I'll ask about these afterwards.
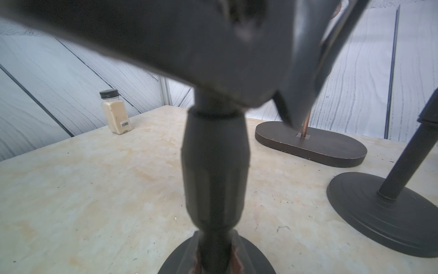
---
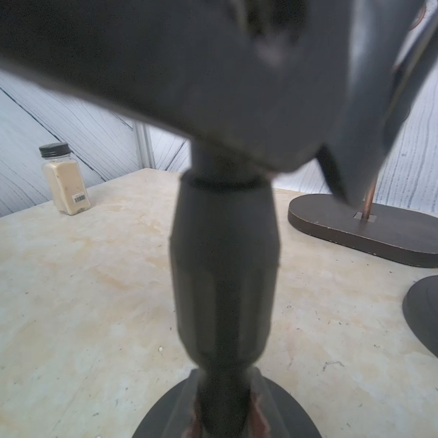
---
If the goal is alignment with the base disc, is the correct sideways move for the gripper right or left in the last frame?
right

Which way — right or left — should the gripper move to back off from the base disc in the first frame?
left

